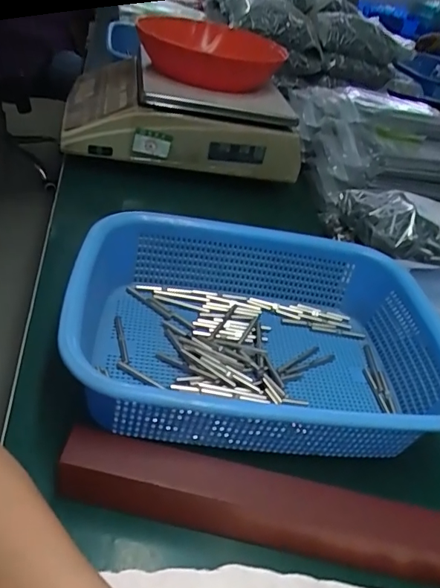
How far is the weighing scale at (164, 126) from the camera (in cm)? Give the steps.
Edges: (64, 105), (300, 138)
Physical size ≈ 36.7 cm
Size in pixels = √((300 − 64)² + (138 − 105)²) = 238 px
Focal length ≈ 470 px
Depth = focal length × physical size ÷ size in pixels = 470 × 36.7 ÷ 238 = 72.5 cm
